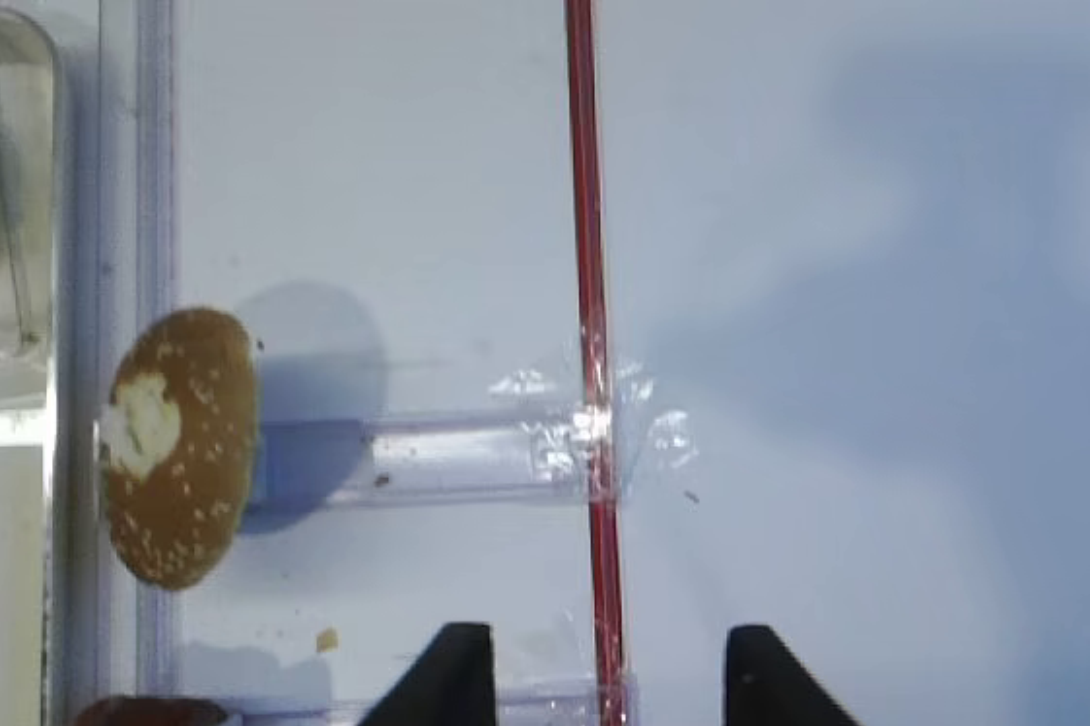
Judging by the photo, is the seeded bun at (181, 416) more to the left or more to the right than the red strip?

left

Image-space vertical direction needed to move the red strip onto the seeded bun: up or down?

down

